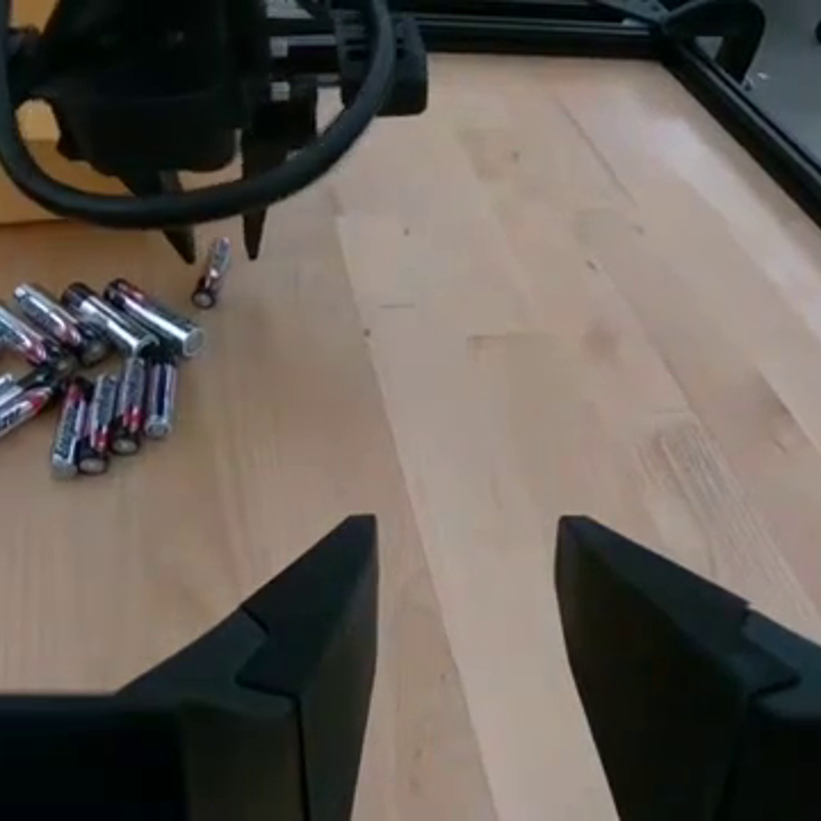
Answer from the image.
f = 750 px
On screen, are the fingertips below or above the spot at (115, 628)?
The fingertips appear above the spot at (115, 628) in the picture.
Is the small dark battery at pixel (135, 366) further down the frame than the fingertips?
No.
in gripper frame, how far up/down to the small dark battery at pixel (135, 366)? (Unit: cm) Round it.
It's 3 cm down.
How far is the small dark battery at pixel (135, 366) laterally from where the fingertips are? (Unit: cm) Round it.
Probably 12 cm left.
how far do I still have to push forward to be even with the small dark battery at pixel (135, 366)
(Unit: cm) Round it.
Around 19 cm to go.
